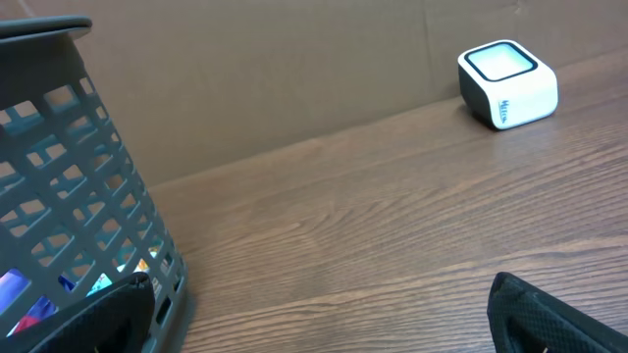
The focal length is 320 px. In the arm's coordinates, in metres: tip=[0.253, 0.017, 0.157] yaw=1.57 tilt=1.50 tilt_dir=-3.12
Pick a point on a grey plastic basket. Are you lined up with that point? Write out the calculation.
Grey plastic basket: at (81, 228)
Spot straight below the gripper: below the image
Offset right in the image ≈ -0.162 m
Offset up in the image ≈ 0.096 m
Image right, in the arm's axes = (cos(yaw), sin(yaw)) = (cos(1.57), sin(1.57)) = (0.001, 1.000)
Image up, in the arm's axes = (-sin(yaw), cos(yaw)) = (-1.000, 0.001)
Move = offset right × image right + offset up × image up = -0.162 × (0.001, 1.000) + 0.096 × (-1.000, 0.001) = (-0.096, -0.162) m
Target = tip + move = (0.253, 0.017) + (-0.096, -0.162) = (0.157, -0.145) m
Length of the move = √((-0.096)² + (-0.162)²) = 0.188 m
Lined up (within 0.02 m)? 0.188 ≥ 0.02, so no
